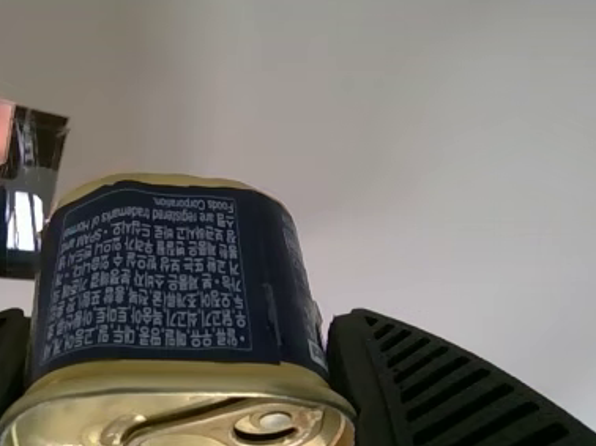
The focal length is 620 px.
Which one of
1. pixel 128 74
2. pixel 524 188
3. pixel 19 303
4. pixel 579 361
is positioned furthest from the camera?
pixel 579 361

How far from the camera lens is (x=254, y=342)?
0.307 ft

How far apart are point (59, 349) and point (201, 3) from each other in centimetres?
11.4

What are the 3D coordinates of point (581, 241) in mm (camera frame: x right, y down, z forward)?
(126, 9, 292)

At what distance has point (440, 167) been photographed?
0.775 feet

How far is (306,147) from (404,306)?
98mm

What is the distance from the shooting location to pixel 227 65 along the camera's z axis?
0.183m

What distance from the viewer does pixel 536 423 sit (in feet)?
0.284

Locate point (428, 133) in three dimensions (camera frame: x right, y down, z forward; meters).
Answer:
(0.045, -0.031, 0.225)

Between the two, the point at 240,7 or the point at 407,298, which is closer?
the point at 240,7

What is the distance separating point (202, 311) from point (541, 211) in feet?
0.693

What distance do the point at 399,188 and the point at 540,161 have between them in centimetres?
6.1

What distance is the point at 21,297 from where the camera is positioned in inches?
7.76

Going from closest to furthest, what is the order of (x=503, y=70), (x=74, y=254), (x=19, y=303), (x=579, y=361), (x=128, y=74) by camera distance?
(x=74, y=254) < (x=128, y=74) < (x=19, y=303) < (x=503, y=70) < (x=579, y=361)

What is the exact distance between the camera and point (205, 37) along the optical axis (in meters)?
0.176

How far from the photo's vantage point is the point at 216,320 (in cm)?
9.4

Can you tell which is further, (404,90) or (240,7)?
(404,90)

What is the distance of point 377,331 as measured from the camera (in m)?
0.113

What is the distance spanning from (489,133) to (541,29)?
38 mm

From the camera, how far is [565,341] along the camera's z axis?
1.097 ft

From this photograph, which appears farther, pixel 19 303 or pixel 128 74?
pixel 19 303

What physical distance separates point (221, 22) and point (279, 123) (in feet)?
0.124

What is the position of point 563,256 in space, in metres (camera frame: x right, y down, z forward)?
(0.119, 0.016, 0.292)
